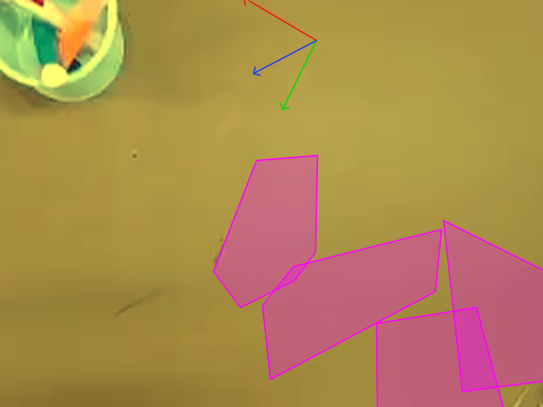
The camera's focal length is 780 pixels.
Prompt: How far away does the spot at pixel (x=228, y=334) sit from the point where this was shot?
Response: 23.5 in

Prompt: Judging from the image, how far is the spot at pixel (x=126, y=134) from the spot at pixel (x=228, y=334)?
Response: 6.8 in

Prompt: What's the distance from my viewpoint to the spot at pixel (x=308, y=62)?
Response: 23.7 in

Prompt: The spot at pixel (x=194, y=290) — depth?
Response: 23.5 in

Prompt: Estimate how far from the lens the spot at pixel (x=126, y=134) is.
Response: 23.4 in

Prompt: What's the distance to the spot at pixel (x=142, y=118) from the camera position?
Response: 23.4 in

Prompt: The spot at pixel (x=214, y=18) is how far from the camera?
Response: 23.6 in

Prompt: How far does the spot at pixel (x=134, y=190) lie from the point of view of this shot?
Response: 23.4 in

